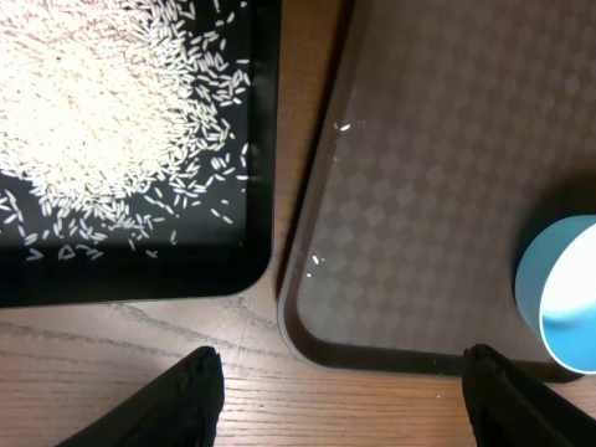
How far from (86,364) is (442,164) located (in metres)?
0.25

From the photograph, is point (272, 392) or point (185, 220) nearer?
point (185, 220)

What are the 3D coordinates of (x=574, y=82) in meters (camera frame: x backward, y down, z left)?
(-0.273, -0.103, -0.201)

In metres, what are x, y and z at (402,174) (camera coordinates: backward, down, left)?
(-0.262, -0.032, -0.070)

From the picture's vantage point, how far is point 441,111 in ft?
0.84

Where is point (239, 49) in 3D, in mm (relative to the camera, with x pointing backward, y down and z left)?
(-224, -95, 32)

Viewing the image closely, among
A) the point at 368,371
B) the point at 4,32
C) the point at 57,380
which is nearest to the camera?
the point at 4,32

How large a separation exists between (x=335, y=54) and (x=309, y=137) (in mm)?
51

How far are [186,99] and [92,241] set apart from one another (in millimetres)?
93

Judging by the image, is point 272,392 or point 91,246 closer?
point 91,246

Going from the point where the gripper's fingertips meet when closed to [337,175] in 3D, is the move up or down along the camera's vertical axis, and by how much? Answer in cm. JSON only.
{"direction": "up", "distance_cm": 6.4}

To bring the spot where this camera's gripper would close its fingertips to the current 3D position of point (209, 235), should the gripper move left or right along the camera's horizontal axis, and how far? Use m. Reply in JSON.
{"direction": "left", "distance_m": 0.060}

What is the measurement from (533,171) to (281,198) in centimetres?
18.8

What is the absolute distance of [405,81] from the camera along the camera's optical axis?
0.814ft

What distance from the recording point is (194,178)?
235 mm

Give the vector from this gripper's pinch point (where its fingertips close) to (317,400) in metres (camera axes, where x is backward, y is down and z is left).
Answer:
(-0.195, 0.093, -0.005)

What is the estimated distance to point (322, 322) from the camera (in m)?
0.27

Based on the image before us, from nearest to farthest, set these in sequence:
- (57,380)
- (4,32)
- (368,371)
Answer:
(4,32) < (57,380) < (368,371)

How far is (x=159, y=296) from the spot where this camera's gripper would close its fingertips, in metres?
0.14

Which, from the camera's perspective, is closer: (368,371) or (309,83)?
(309,83)

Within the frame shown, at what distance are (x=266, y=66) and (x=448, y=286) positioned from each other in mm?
196

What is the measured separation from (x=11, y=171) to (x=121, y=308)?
91mm

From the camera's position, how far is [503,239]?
29.0 cm

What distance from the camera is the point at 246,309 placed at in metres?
0.26

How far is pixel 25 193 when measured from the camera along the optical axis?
8.69 inches

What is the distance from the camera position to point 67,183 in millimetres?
223

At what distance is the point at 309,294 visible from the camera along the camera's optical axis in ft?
0.88
